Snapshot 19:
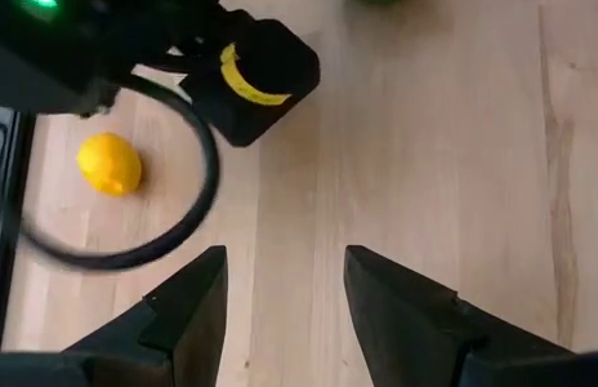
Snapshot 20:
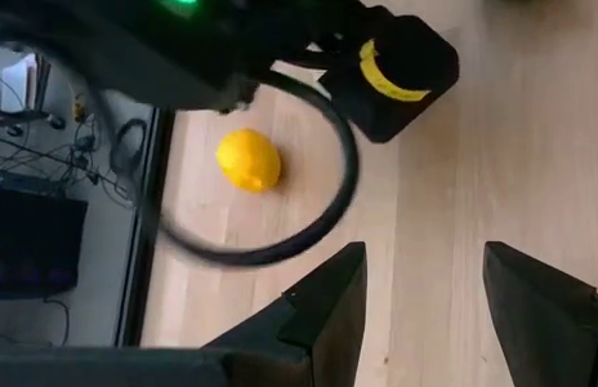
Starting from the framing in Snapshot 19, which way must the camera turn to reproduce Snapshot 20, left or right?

Left.

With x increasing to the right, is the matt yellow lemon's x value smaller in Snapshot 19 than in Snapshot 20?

Yes.

